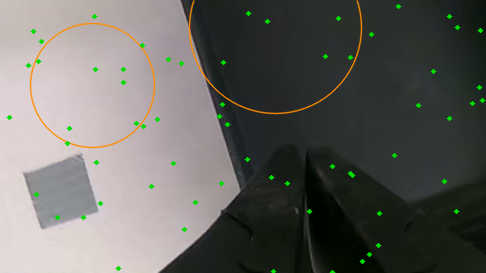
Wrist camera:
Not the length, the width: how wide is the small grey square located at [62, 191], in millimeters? The estimated width of the small grey square located at [62, 191] is 25 mm.
